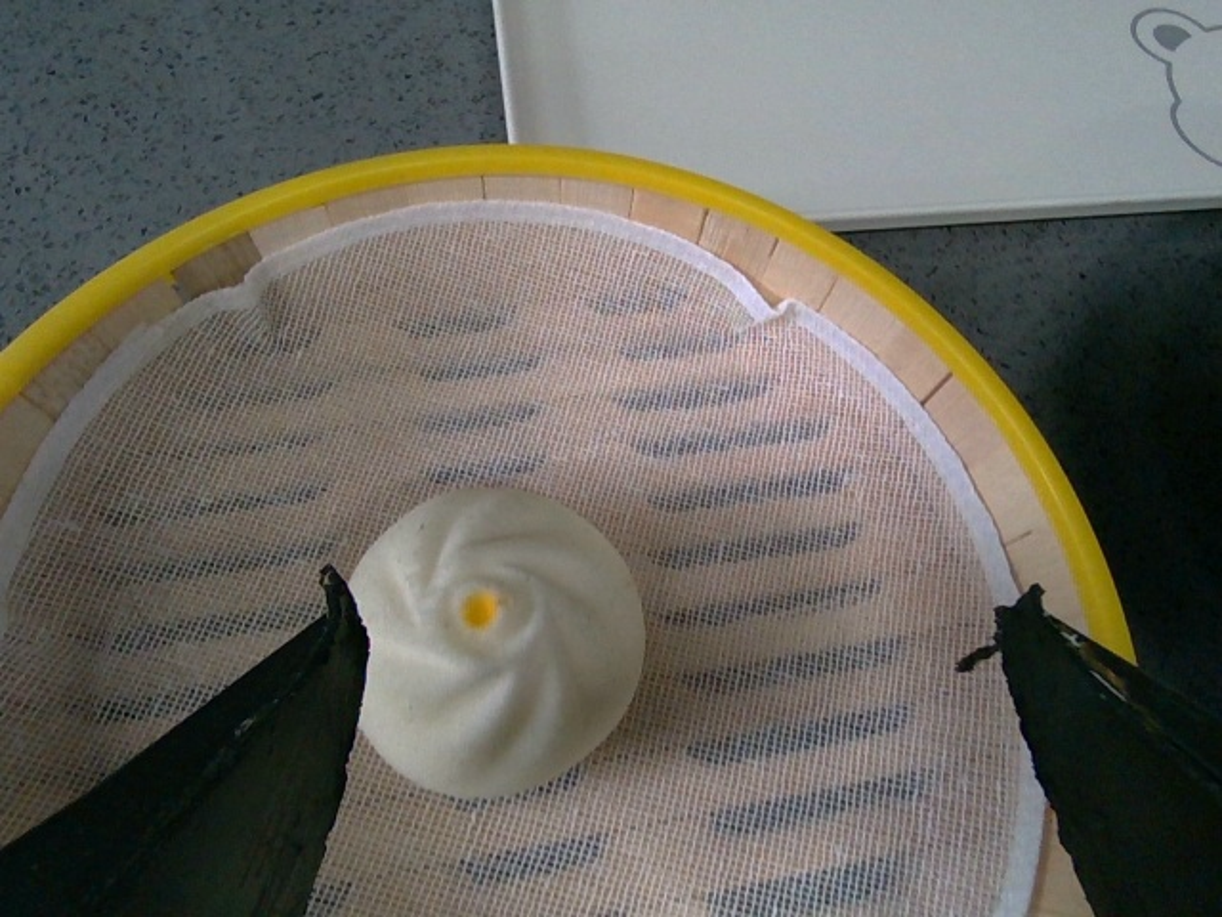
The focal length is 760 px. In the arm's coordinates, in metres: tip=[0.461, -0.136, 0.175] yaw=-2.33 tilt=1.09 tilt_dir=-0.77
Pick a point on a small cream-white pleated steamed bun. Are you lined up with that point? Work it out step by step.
Small cream-white pleated steamed bun: at (499, 602)
Going straight down, the gripper lands at: (635, 736)
Gap right in the picture ≈ -0.027 m
Gap up in the picture ≈ 0.012 m
Picture right, in the arm's axes = (cos(yaw), sin(yaw)) = (cos(-2.33), sin(-2.33)) = (-0.688, -0.725)
Picture up, in the arm's axes = (-sin(yaw), cos(yaw)) = (0.725, -0.688)
Move = gap right · picture right + gap up · picture up = -0.027 · (-0.688, -0.725) + 0.012 · (0.725, -0.688) = (0.027, 0.011) m
Goal = tip + move = (0.461, -0.136) + (0.027, 0.011) = (0.488, -0.125) m
Length of the move = √(0.027² + 0.011²) = 0.029 m
Lined up (within 0.02 m)? 0.029 ≥ 0.02, so no
